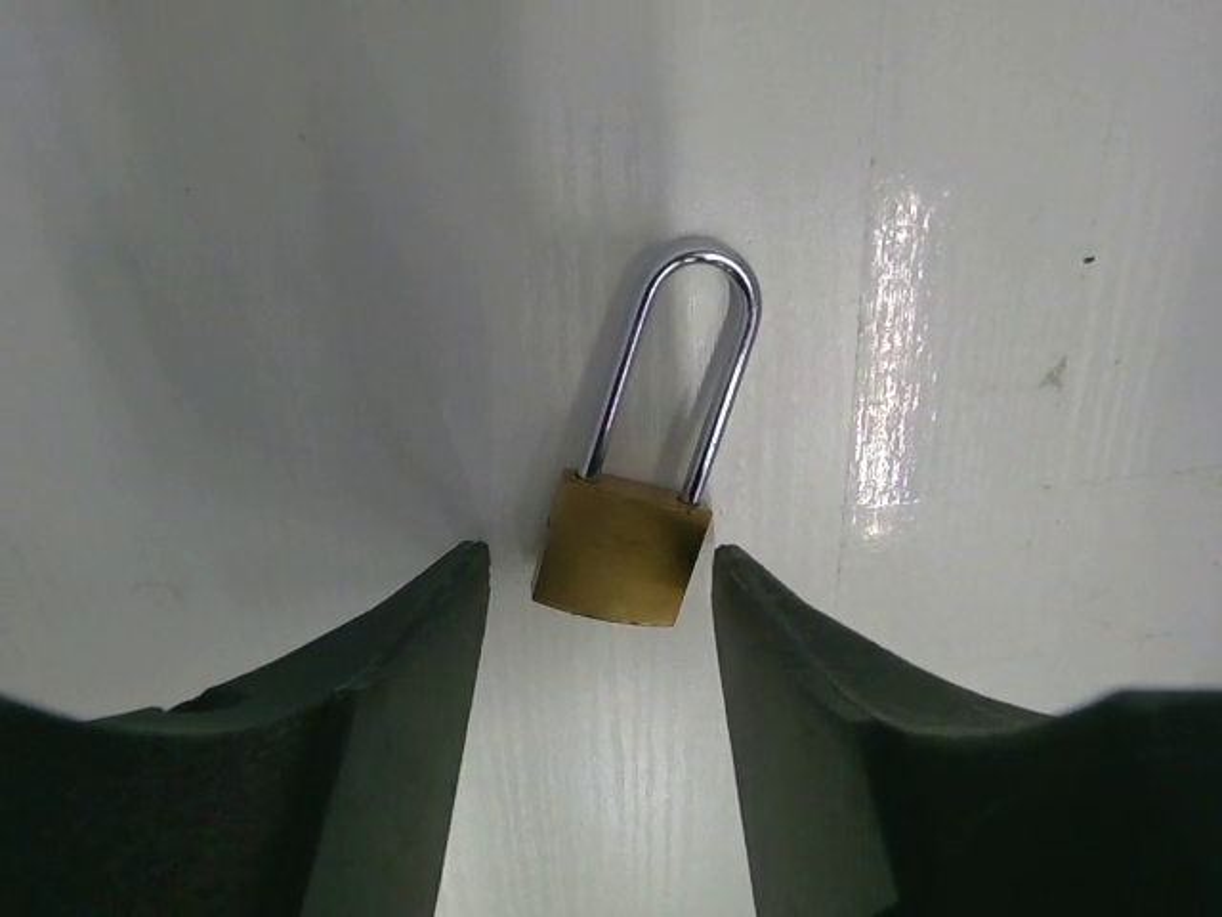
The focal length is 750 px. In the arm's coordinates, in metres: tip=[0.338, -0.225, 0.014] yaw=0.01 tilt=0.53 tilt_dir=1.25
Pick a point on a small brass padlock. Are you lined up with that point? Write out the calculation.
Small brass padlock: at (625, 539)
Going straight down, the gripper lands at: (596, 561)
Gap right in the image ≈ 0.005 m
Gap up in the image ≈ 0.007 m
Image right, in the arm's axes = (cos(yaw), sin(yaw)) = (cos(0.01), sin(0.01)) = (1.000, 0.010)
Image up, in the arm's axes = (-sin(yaw), cos(yaw)) = (-0.010, 1.000)
Move = gap right × image right + gap up × image up = 0.005 × (1.000, 0.010) + 0.007 × (-0.010, 1.000) = (0.005, 0.007) m
Target = tip + move = (0.338, -0.225) + (0.005, 0.007) = (0.343, -0.218) m
Length of the move = √(0.005² + 0.007²) = 0.009 m
Lined up (within 0.02 m)? 0.009 < 0.02, so yes
